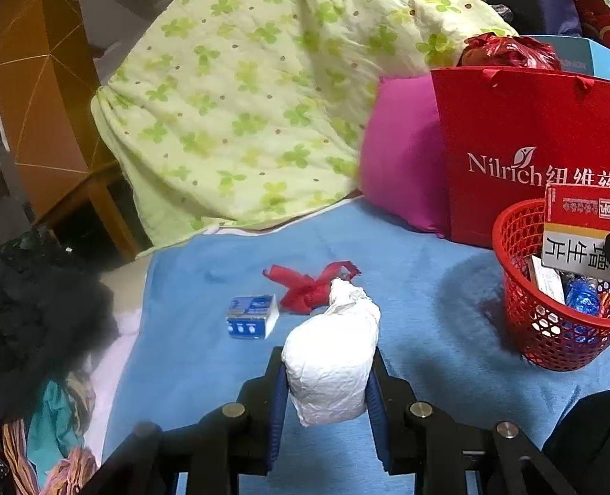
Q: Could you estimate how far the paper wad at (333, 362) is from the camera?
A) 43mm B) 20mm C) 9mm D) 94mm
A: D
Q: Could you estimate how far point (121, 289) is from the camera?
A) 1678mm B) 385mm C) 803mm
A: C
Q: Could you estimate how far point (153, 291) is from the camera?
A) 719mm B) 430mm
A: A
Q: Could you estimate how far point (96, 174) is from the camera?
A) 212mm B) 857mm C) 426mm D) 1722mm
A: B
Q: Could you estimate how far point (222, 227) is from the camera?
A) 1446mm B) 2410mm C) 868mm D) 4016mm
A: C
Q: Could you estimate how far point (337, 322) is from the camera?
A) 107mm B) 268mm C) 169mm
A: A
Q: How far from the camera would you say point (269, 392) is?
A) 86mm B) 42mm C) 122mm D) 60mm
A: A
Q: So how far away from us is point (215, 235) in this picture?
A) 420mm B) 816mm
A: B
